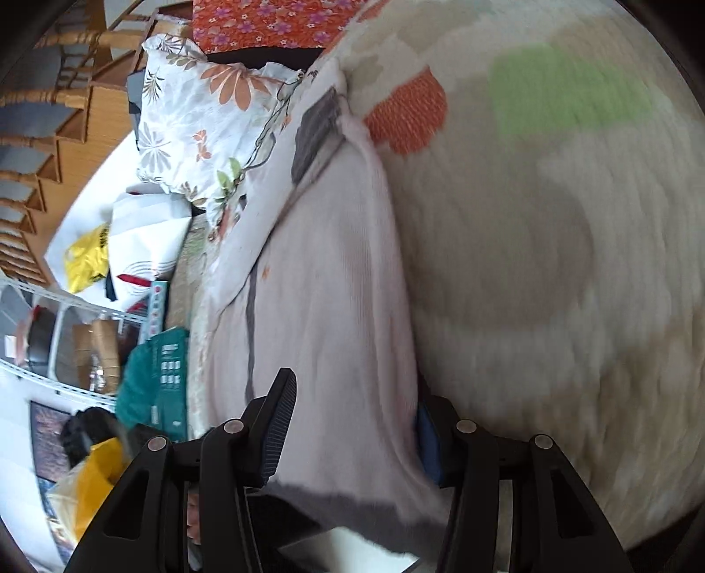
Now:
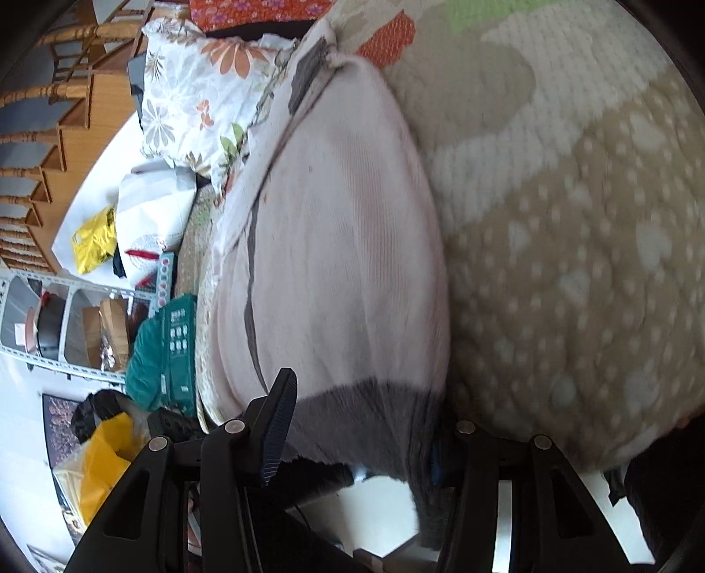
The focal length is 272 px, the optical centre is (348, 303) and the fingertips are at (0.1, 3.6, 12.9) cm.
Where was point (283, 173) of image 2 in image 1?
[284, 255]
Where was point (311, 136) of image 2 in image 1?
[316, 223]
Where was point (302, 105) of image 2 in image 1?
[307, 175]
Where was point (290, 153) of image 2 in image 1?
[292, 232]
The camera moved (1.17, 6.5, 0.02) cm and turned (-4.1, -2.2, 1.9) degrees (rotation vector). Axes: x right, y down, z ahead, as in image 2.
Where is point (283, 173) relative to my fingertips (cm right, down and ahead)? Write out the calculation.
Match in image 1: (284, 255)
Lens distortion: too large to triangulate
Depth by eye ≈ 23.4 cm
Right of the camera ≈ -6.2 cm
Down from the camera ≈ -12.4 cm
From the fingertips = (right, down, depth) - fingertips = (-6.2, -12.4, 23.4) - (0.1, 3.6, 12.9) = (-6.3, -16.0, 10.5) cm
Between the fingers? no
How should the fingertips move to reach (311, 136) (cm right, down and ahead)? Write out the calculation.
Match in image 1: (316, 223)
Lens distortion: too large to triangulate
Depth by eye ≈ 19.3 cm
Right of the camera ≈ -3.0 cm
Down from the camera ≈ -13.8 cm
From the fingertips = (right, down, depth) - fingertips = (-3.0, -13.8, 19.3) - (0.1, 3.6, 12.9) = (-3.1, -17.4, 6.4) cm
Between the fingers? no
